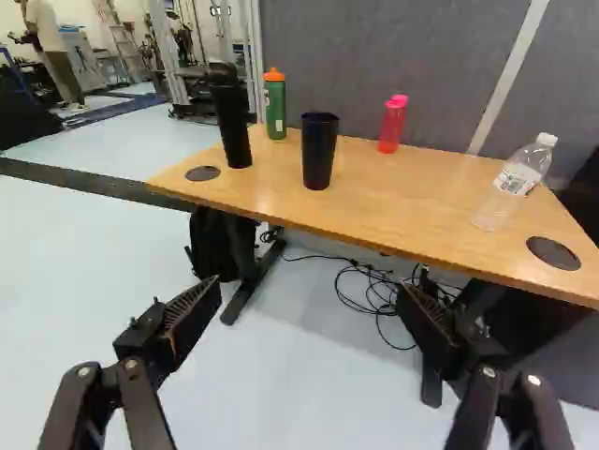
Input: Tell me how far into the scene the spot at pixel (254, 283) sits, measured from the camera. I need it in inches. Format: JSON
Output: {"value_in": 43.0}
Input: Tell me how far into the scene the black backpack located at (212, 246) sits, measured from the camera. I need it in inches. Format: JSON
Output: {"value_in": 41.4}
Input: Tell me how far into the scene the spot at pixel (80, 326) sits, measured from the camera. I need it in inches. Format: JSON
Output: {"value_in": 37.7}
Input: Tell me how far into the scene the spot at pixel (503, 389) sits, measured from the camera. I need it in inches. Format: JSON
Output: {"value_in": 3.9}
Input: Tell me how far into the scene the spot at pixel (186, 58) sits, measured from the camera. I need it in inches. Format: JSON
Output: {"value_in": 215.6}
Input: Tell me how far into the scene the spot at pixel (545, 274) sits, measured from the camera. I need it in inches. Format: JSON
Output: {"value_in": 14.6}
